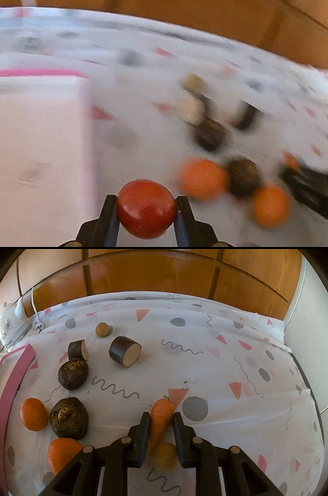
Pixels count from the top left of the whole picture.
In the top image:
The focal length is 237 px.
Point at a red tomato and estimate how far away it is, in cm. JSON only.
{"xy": [145, 209], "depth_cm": 10.7}
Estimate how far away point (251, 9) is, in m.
0.438
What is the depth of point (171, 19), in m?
0.445
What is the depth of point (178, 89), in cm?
32.5
